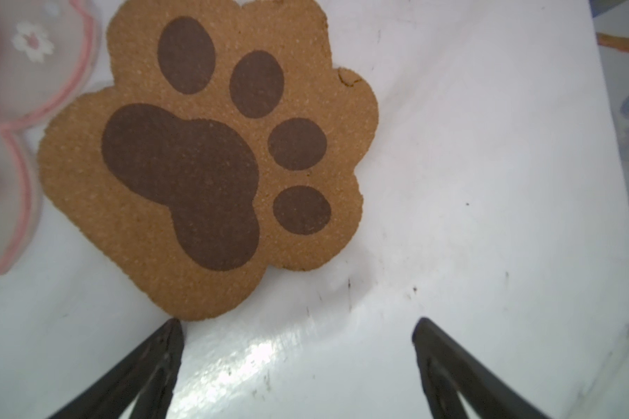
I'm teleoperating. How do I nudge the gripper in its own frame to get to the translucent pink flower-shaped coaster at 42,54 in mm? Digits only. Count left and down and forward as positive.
[86, -93, 32]
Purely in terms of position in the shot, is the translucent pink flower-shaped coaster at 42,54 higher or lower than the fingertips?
higher
